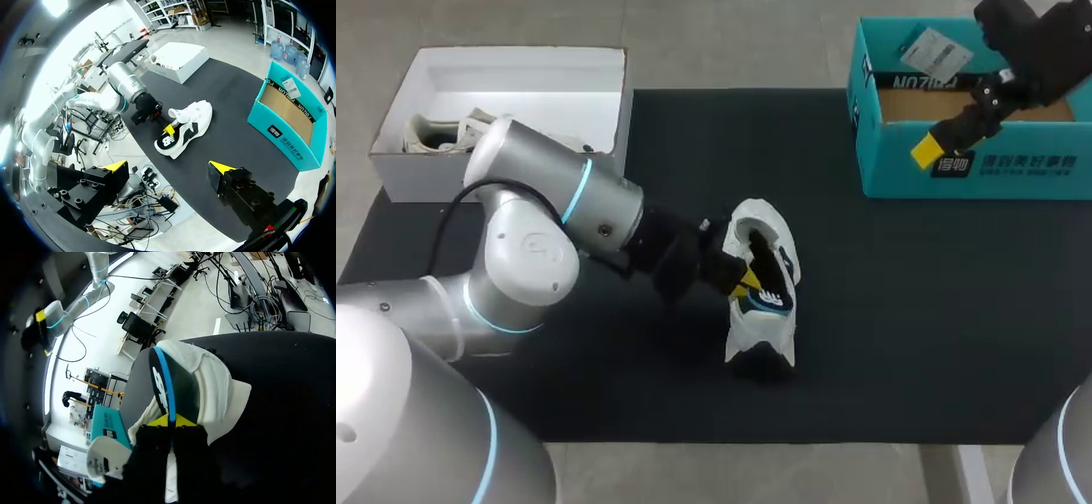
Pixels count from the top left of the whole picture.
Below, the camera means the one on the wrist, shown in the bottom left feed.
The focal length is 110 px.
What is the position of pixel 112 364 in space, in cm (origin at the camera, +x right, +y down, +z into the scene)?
(-160.8, -30.8, 277.7)

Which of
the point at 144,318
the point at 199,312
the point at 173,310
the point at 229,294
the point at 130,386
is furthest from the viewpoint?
the point at 144,318

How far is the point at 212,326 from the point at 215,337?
1.373m

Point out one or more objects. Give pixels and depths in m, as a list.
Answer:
- trainer (210, 383): 0.087 m
- dark blue-edged panel (168, 388): 0.090 m

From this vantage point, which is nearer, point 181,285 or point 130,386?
point 130,386

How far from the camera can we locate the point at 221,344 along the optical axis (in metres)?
0.189

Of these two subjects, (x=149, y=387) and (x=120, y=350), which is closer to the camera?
(x=149, y=387)

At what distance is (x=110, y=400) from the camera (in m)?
2.858

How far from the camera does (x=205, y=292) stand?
1.788 meters

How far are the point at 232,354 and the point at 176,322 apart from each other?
240.6 centimetres

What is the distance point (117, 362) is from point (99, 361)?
0.563m

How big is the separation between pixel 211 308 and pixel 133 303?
2561 mm

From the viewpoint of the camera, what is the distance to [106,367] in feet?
8.838

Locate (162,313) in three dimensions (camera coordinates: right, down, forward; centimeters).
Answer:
(-26.2, -208.1, 326.5)

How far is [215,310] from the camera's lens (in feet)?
4.470

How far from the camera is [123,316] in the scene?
1.879m

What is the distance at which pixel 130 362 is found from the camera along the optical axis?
3.039 m

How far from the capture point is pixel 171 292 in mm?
3326
